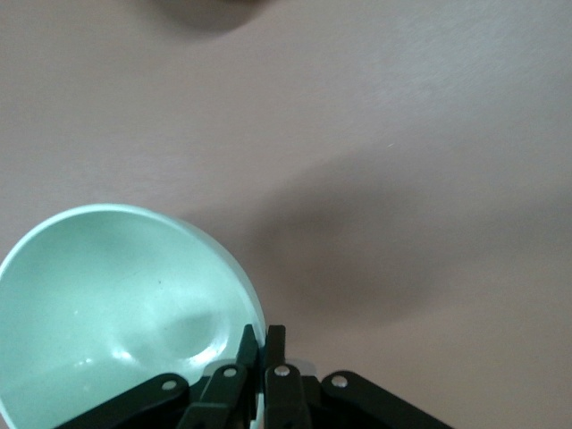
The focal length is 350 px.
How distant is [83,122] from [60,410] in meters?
0.222

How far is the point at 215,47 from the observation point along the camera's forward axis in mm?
260

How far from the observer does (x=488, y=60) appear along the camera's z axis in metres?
0.230

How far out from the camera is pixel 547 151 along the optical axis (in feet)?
0.768

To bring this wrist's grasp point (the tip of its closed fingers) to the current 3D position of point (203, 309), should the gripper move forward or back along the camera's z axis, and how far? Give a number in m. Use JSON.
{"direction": "forward", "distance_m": 0.035}

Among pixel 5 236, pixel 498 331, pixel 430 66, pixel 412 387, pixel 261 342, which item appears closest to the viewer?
pixel 261 342

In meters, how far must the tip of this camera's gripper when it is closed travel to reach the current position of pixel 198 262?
0.057

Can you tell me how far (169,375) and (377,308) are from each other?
20.1 cm

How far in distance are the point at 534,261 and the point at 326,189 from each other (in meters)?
0.159

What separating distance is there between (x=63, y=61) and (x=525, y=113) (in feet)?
1.169

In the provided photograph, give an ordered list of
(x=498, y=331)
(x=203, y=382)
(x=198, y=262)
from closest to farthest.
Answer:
1. (x=203, y=382)
2. (x=198, y=262)
3. (x=498, y=331)

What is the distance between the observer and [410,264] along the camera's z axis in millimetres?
266

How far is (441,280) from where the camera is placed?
26.4 centimetres

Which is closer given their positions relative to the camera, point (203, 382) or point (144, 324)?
point (203, 382)

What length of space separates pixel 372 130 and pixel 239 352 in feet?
0.603

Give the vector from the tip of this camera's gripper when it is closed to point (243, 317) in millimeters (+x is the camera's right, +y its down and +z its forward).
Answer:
(-13, -5, 23)

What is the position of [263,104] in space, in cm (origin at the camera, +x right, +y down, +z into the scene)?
(-1.9, -8.5, 26.3)

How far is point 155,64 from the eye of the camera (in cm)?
27.1

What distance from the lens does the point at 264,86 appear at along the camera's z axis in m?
0.260

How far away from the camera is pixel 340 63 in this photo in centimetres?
24.7

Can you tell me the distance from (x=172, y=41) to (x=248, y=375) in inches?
9.87

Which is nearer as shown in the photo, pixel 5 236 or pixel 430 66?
pixel 430 66

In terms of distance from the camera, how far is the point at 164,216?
0.162m

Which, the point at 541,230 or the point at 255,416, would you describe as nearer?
the point at 255,416

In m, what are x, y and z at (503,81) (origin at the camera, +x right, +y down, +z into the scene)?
(0.145, -0.090, 0.231)

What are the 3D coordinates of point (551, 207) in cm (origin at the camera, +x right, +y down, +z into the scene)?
(18.5, -0.6, 24.0)

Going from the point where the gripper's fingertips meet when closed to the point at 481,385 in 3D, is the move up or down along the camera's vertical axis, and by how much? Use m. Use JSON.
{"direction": "down", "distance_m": 0.077}
